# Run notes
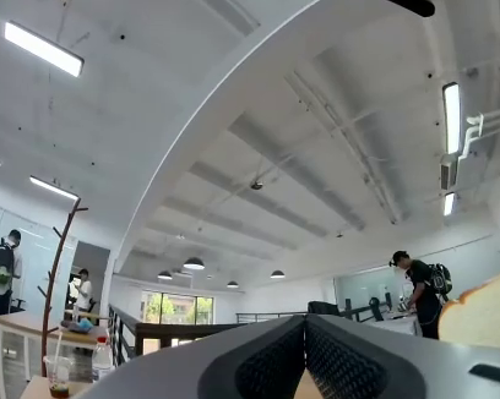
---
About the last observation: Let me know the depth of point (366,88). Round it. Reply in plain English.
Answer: Along the camera's viewing axis, point (366,88) is 1.9 meters out.
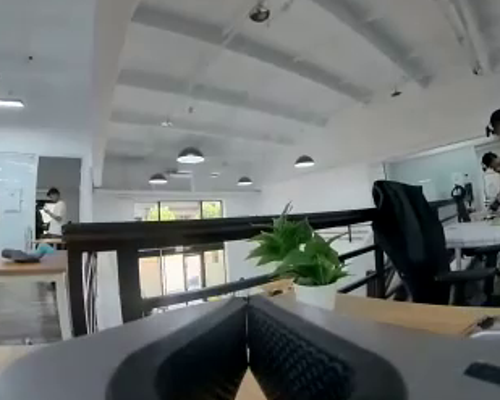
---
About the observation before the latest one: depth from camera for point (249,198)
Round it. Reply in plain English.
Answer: The estimated depth of point (249,198) from the camera is 4.5 meters.
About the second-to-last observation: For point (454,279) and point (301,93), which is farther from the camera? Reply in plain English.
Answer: Looking at point (454,279) and point (301,93), the one further back is point (454,279).
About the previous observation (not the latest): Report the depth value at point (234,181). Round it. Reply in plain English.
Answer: As far as I can tell, point (234,181) is 4.2 meters from the camera.
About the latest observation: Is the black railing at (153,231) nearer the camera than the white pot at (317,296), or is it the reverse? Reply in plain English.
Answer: Weighing the black railing at (153,231) against the white pot at (317,296) for camera distance, the nearer is the white pot.
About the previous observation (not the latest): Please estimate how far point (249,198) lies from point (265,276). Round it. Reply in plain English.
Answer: A straight line from point (249,198) to point (265,276) would be 3.7 meters long.
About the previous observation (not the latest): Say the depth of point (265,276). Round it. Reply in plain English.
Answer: Along the camera's viewing axis, point (265,276) is 6.6 meters out.
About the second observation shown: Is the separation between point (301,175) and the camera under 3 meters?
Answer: no
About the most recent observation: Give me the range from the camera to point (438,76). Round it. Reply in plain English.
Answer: Relative to the camera, point (438,76) sits at a depth of 4.0 meters.
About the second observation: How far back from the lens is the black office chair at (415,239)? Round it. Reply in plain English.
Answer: Relative to the camera, the black office chair at (415,239) sits at a depth of 1.1 meters.
